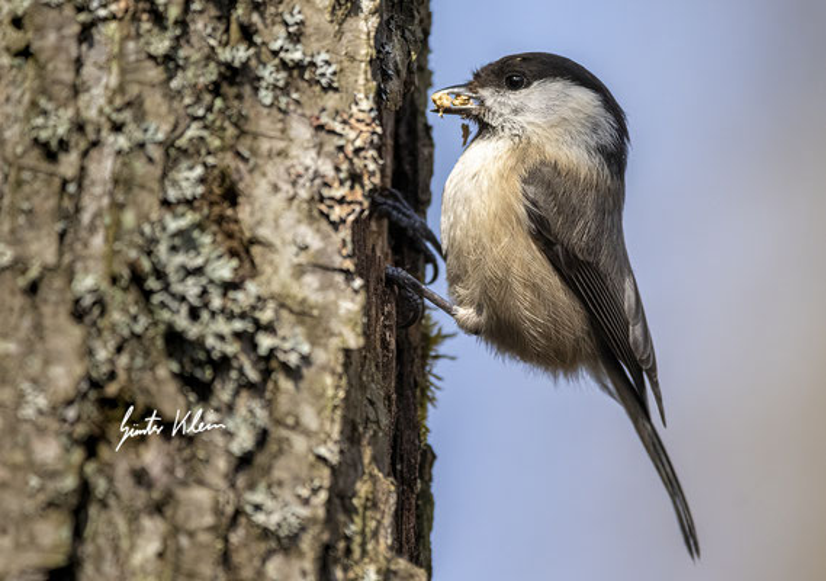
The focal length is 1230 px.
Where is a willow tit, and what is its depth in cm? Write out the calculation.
Position in the image: (550, 236)
Edges: (498, 61), (690, 554)
Size in the image = √((690 - 498)² + (554 - 61)²) = 529 px
Real size ≈ 11.6 cm
Distance = focal length · real size / size in the image = 1230 · 11.6 / 529 = 27.0 cm
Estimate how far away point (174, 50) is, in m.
0.178
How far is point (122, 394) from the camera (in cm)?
17.1
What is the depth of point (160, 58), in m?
0.177
